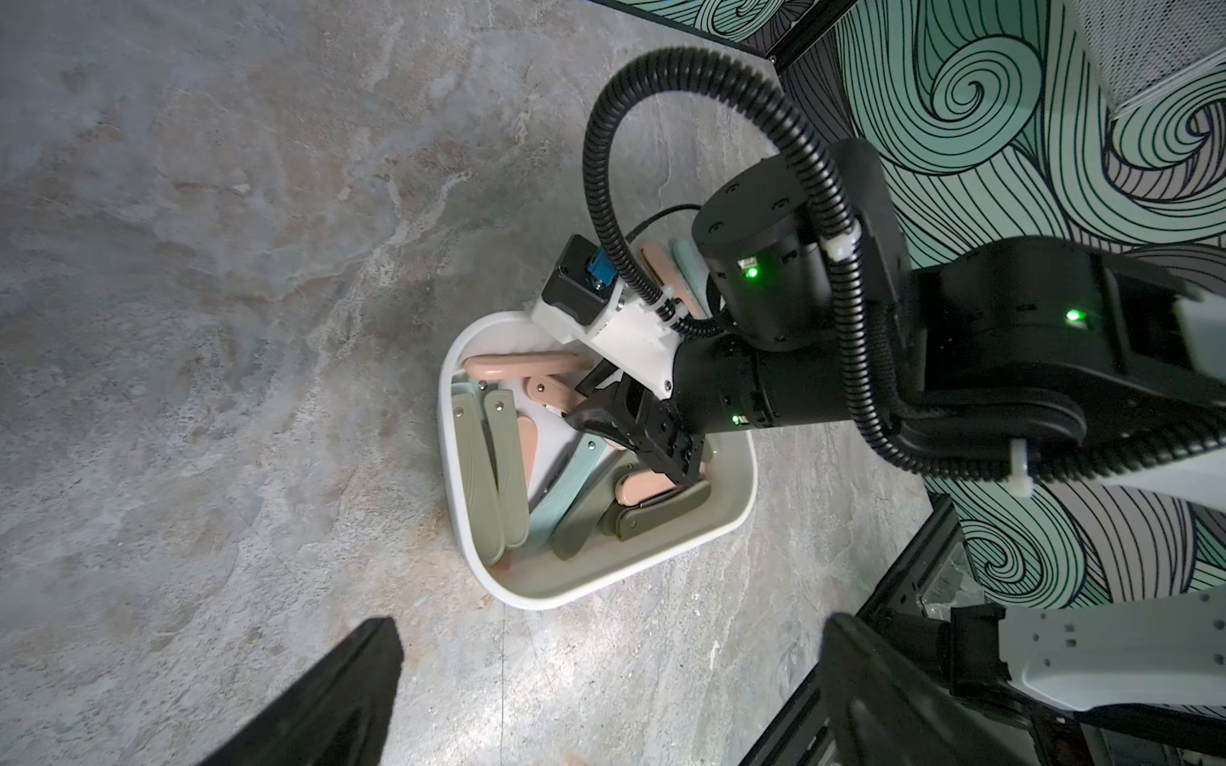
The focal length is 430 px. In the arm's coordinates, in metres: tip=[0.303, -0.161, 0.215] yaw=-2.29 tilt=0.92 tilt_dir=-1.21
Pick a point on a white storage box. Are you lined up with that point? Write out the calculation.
White storage box: at (551, 581)
Where the gripper would land, going straight down: (427, 571)
Gap right in the image ≈ 0.072 m
Gap up in the image ≈ -0.006 m
Image right, in the arm's axes = (cos(yaw), sin(yaw)) = (cos(-2.29), sin(-2.29)) = (-0.659, -0.752)
Image up, in the arm's axes = (-sin(yaw), cos(yaw)) = (0.752, -0.659)
Move = gap right × image right + gap up × image up = 0.072 × (-0.659, -0.752) + (-0.006) × (0.752, -0.659) = (-0.052, -0.050) m
Target = tip + move = (0.303, -0.161) + (-0.052, -0.050) = (0.251, -0.211) m
Distance to move = √((-0.052)² + (-0.050)²) = 0.072 m
Lined up (within 0.02 m)? 0.072 ≥ 0.02, so no
